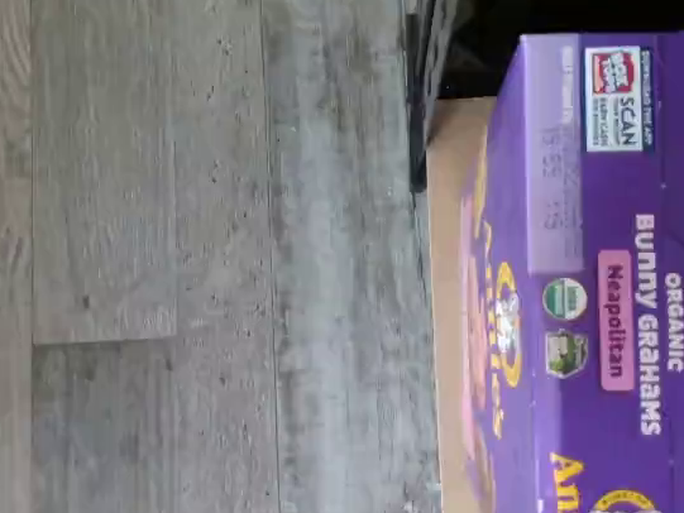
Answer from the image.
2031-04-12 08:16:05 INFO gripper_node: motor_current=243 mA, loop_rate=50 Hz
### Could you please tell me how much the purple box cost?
I can't tell from the photo.

### Could you estimate how far pixel <384, 221> is from the camera (centimetres)? No need to be exact. Number only.
46

### Would the grey plank floor at <168, 272> be more than 33 cm from the camera in this shot? Return a boolean.
true

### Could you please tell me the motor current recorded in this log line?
It's 243 mA.

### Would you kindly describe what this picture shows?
A purple box of Annie's organic Neapolitan bunny grahams lies on its side at the right, beside a grey wood-look plank floor, with a dark object near the top.

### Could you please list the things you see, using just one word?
Box

